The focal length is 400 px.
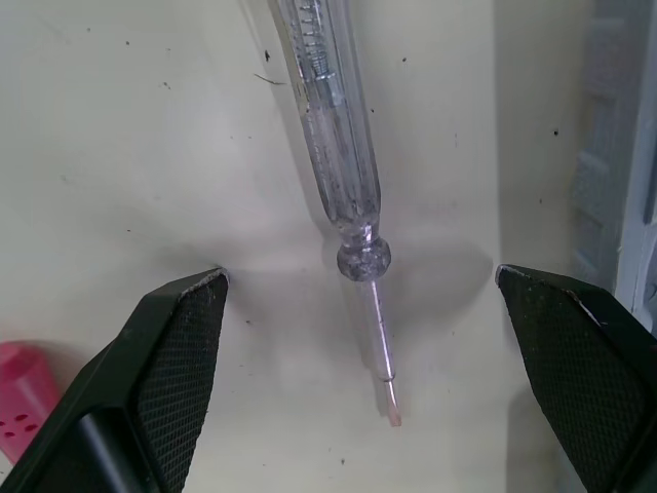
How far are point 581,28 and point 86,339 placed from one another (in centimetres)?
13.4

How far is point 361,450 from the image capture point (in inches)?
5.23

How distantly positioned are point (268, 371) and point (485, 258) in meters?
0.07

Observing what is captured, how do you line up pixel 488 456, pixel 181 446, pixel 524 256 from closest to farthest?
pixel 181 446
pixel 524 256
pixel 488 456

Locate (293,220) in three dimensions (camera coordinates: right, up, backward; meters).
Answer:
(-0.008, 0.006, -0.092)

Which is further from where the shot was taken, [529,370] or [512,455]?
[512,455]

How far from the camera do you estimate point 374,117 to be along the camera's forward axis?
0.08 m

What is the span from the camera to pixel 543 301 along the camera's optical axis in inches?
3.14

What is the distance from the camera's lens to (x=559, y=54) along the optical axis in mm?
75

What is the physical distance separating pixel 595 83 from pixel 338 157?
52 millimetres

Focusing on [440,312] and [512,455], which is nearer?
[440,312]

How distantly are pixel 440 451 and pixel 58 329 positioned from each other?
12.2 cm

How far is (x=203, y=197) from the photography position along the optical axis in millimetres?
90

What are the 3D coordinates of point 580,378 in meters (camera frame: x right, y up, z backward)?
(0.044, -0.023, -0.070)

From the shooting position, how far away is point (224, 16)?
2.88 inches

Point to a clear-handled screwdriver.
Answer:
[335,155]

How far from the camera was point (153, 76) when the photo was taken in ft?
0.26

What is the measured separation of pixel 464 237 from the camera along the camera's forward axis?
9.6 centimetres
